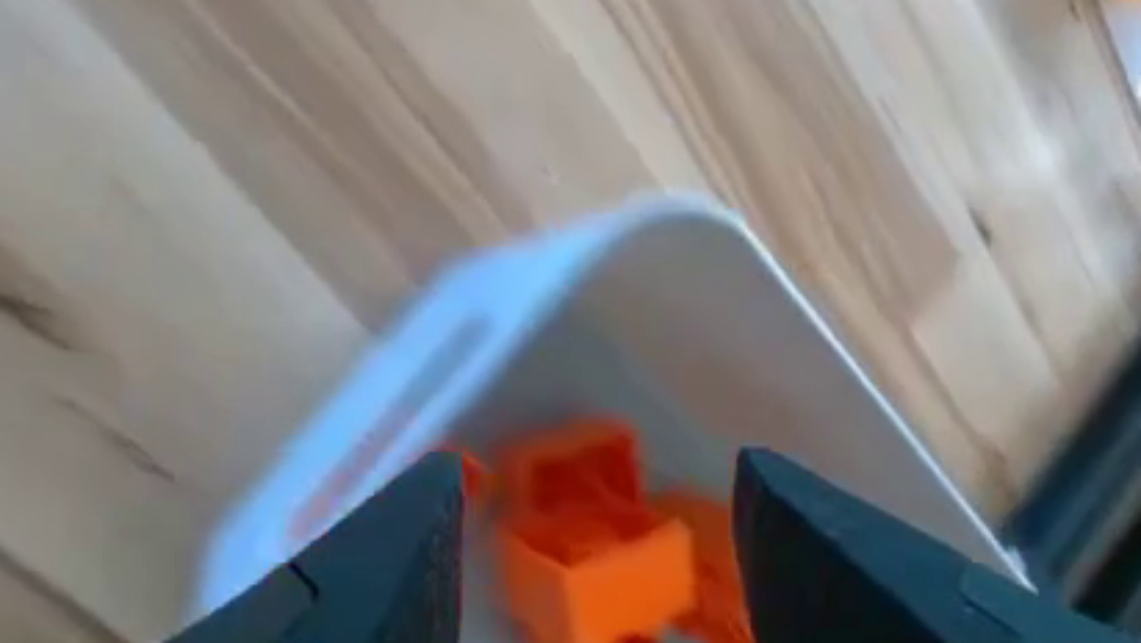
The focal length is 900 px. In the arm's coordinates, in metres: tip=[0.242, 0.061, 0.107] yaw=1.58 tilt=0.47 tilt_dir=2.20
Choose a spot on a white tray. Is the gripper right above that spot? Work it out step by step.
White tray: at (535, 306)
Spot straight below the gripper: (395, 377)
Offset right in the image ≈ 0.009 m
Offset up in the image ≈ 0.019 m
Image right, in the arm's axes = (cos(yaw), sin(yaw)) = (cos(1.58), sin(1.58)) = (-0.009, 1.000)
Image up, in the arm's axes = (-sin(yaw), cos(yaw)) = (-1.000, -0.009)
Move = offset right * image right + offset up * image up = 0.009 * (-0.009, 1.000) + 0.019 * (-1.000, -0.009) = (-0.019, 0.009) m
Target = tip + move = (0.242, 0.061) + (-0.019, 0.009) = (0.223, 0.070) m
Distance to move = sqrt((-0.019)^2 + 0.009^2) = 0.021 m
Lined up (within 0.02 m)? 0.021 >= 0.02, so no
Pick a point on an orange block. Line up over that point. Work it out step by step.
Orange block: at (588, 566)
Spot straight below the gripper: (395, 377)
Offset right in the image ≈ 0.033 m
Offset up in the image ≈ -0.038 m
Image right, in the arm's axes = (cos(yaw), sin(yaw)) = (cos(1.58), sin(1.58)) = (-0.009, 1.000)
Image up, in the arm's axes = (-sin(yaw), cos(yaw)) = (-1.000, -0.009)
Move = offset right * image right + offset up * image up = 0.033 * (-0.009, 1.000) + (-0.038) * (-1.000, -0.009) = (0.038, 0.033) m
Target = tip + move = (0.242, 0.061) + (0.038, 0.033) = (0.280, 0.094) m
Distance to move = sqrt(0.038^2 + 0.033^2) = 0.050 m
Lined up before the move (within 0.02 m)? 0.050 >= 0.02, so no
